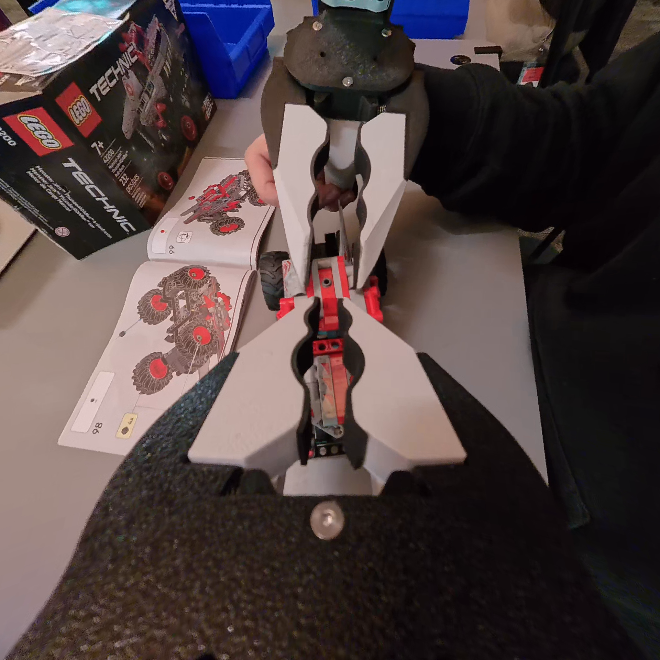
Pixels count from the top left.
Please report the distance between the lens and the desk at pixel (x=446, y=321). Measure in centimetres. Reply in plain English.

The depth of the desk at pixel (x=446, y=321) is 27.2 centimetres.

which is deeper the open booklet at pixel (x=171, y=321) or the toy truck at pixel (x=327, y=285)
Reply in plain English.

Out of the open booklet at pixel (x=171, y=321) and the toy truck at pixel (x=327, y=285), the one further from the camera is the open booklet.

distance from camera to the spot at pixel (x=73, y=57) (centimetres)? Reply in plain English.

Measured from the camera, the spot at pixel (x=73, y=57) is 24.0 centimetres away.

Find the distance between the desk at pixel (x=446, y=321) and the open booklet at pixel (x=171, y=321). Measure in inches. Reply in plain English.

A string stretched from the desk at pixel (x=446, y=321) to the open booklet at pixel (x=171, y=321) would measure 10.8 inches.

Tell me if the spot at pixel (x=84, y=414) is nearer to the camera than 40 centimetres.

Yes.

